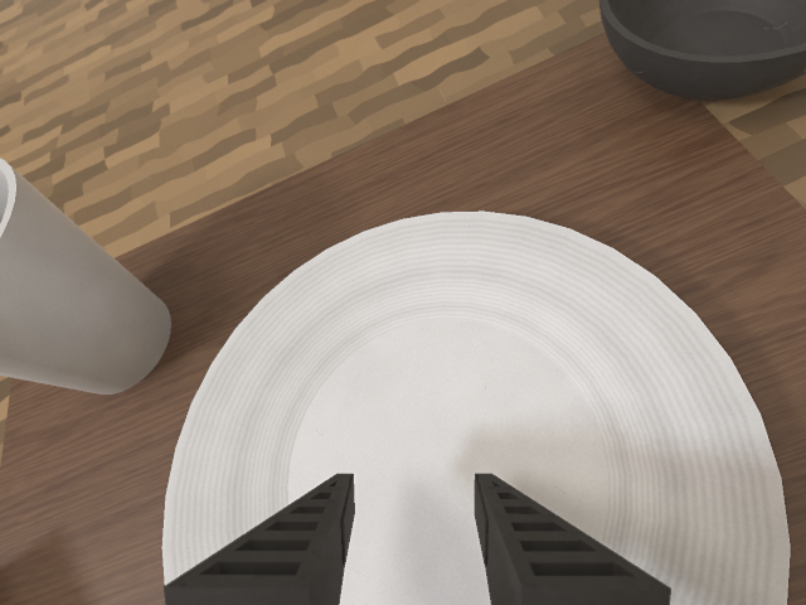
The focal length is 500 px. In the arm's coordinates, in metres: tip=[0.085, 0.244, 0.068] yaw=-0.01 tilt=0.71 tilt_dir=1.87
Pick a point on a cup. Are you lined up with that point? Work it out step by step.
Cup: pixel (69, 301)
Going straight down, the gripper lands at: (436, 502)
Offset right in the image ≈ -0.120 m
Offset up in the image ≈ 0.065 m
Image right, in the arm's axes = (cos(yaw), sin(yaw)) = (cos(-0.01), sin(-0.01)) = (1.000, -0.010)
Image up, in the arm's axes = (-sin(yaw), cos(yaw)) = (0.010, 1.000)
Move = offset right * image right + offset up * image up = -0.120 * (1.000, -0.010) + 0.065 * (0.010, 1.000) = (-0.119, 0.066) m
Target = tip + move = (0.085, 0.244) + (-0.119, 0.066) = (-0.034, 0.310) m
Length of the move = sqrt((-0.119)^2 + 0.066^2) = 0.136 m
Lined up (within 0.02 m)? 0.136 >= 0.02, so no
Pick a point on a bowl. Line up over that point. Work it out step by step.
Bowl: pixel (709, 37)
Going straight down, the gripper lands at: (436, 502)
Offset right in the image ≈ 0.127 m
Offset up in the image ≈ 0.184 m
Image right, in the arm's axes = (cos(yaw), sin(yaw)) = (cos(-0.01), sin(-0.01)) = (1.000, -0.010)
Image up, in the arm's axes = (-sin(yaw), cos(yaw)) = (0.010, 1.000)
Move = offset right * image right + offset up * image up = 0.127 * (1.000, -0.010) + 0.184 * (0.010, 1.000) = (0.129, 0.183) m
Target = tip + move = (0.085, 0.244) + (0.129, 0.183) = (0.214, 0.427) m
Length of the move = sqrt(0.129^2 + 0.183^2) = 0.224 m
Lined up before moving (within 0.02 m)? 0.224 >= 0.02, so no
